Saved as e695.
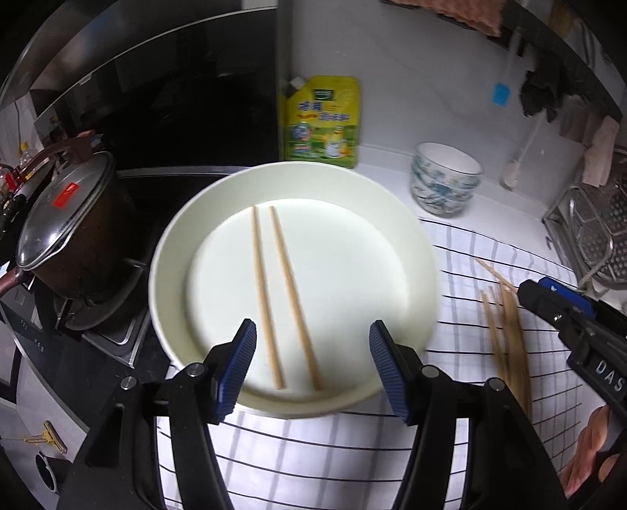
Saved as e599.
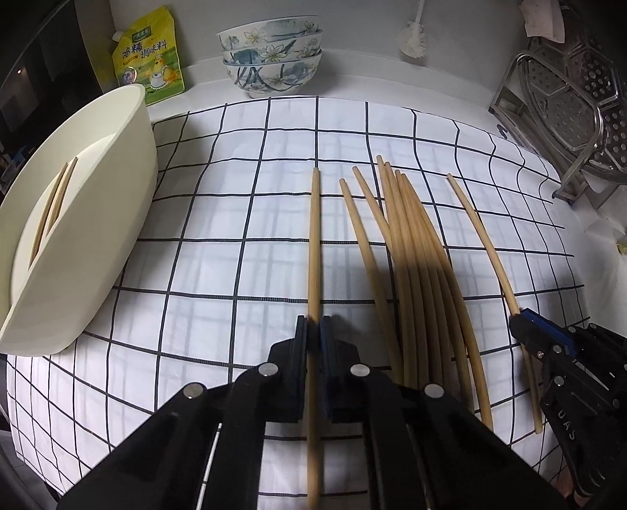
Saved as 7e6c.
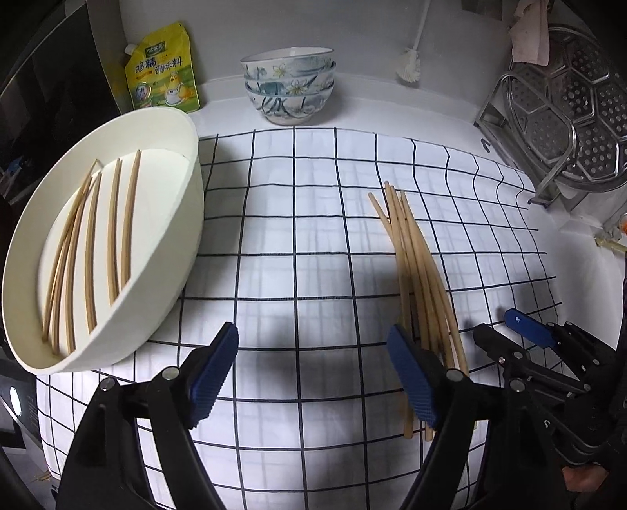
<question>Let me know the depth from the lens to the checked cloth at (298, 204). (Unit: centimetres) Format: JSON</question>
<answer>{"value_cm": 22.8}</answer>
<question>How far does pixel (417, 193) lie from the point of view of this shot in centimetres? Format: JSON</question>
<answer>{"value_cm": 24.8}</answer>
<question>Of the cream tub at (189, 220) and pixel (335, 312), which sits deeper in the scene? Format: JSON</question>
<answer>{"value": "pixel (335, 312)"}</answer>
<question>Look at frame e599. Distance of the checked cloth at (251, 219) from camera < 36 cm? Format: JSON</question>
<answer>{"value": true}</answer>
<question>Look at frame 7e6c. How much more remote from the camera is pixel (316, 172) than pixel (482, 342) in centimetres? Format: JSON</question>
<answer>{"value_cm": 10.4}</answer>
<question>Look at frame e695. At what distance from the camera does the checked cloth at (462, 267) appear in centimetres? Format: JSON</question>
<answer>{"value_cm": 31.7}</answer>
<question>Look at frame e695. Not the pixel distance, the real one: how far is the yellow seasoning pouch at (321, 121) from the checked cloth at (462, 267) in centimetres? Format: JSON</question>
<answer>{"value_cm": 33.8}</answer>
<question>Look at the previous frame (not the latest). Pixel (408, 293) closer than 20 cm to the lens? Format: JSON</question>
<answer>{"value": true}</answer>
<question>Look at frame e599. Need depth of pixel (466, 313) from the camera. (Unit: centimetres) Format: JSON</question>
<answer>{"value_cm": 13.0}</answer>
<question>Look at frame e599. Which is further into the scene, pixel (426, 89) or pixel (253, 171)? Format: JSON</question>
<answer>{"value": "pixel (426, 89)"}</answer>
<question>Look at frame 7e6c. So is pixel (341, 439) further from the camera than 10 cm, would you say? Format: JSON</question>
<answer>{"value": true}</answer>
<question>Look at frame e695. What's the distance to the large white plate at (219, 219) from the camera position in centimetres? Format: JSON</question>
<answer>{"value_cm": 30.3}</answer>
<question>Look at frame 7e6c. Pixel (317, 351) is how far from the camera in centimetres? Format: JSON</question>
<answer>{"value_cm": 17.2}</answer>
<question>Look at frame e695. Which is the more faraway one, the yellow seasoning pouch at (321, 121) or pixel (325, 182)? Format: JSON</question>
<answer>{"value": "yellow seasoning pouch at (321, 121)"}</answer>
